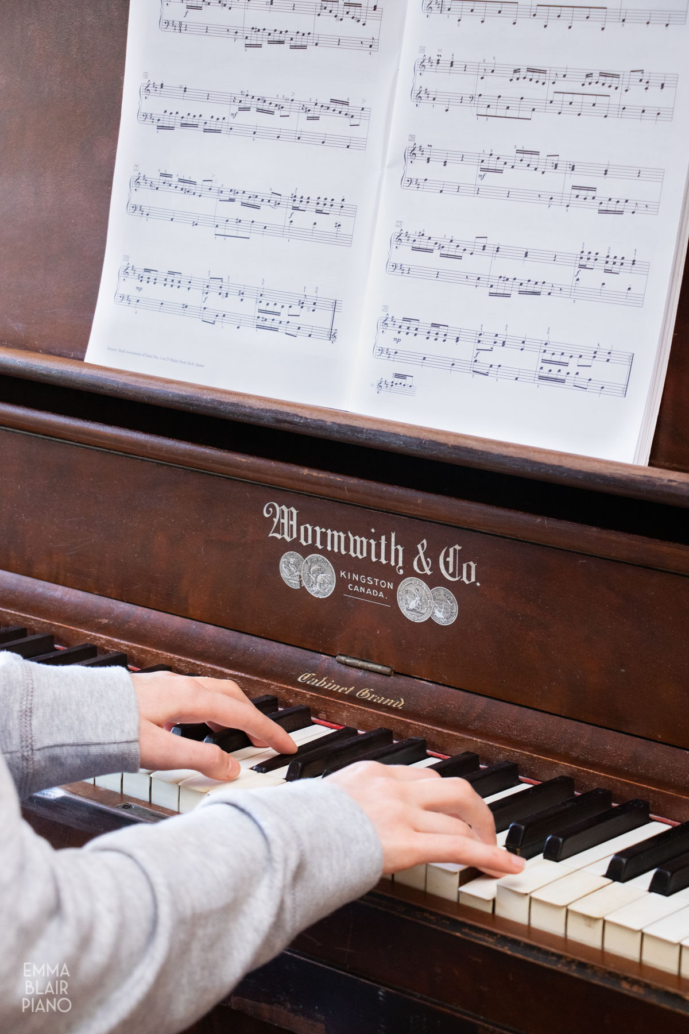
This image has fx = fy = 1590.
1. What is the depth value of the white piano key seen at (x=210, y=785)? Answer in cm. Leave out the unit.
91.1
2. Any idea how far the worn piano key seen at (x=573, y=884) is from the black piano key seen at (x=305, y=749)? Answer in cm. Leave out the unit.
20.3
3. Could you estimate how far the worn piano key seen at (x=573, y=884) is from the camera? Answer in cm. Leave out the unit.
82.3
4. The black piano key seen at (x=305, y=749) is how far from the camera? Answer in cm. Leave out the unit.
95.9
